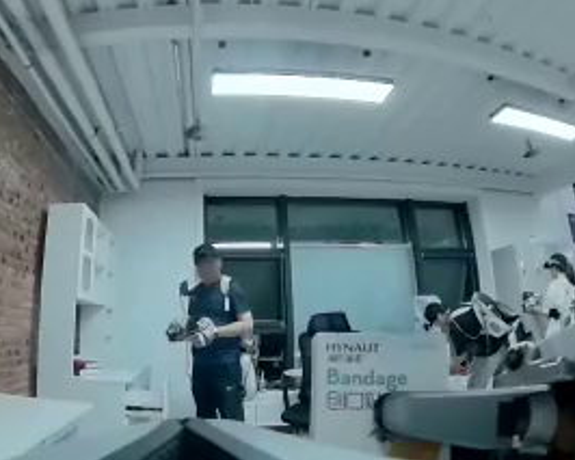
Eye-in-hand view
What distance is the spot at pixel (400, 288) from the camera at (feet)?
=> 13.5
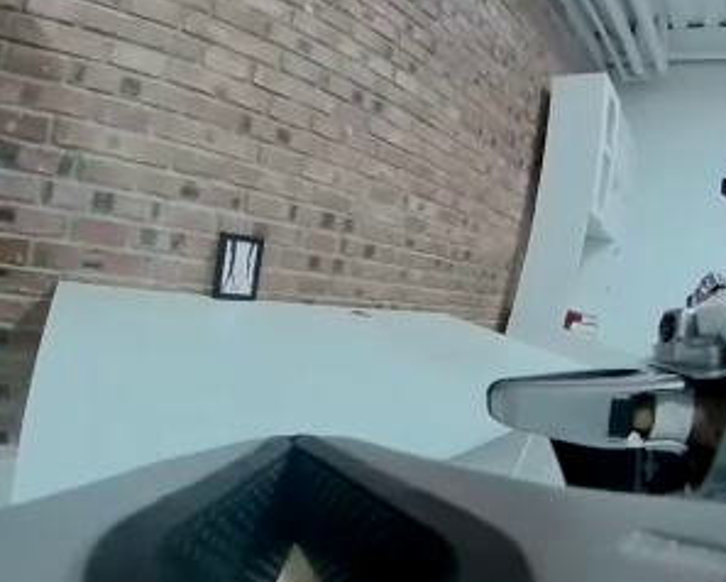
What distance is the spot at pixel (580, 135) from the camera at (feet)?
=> 5.1
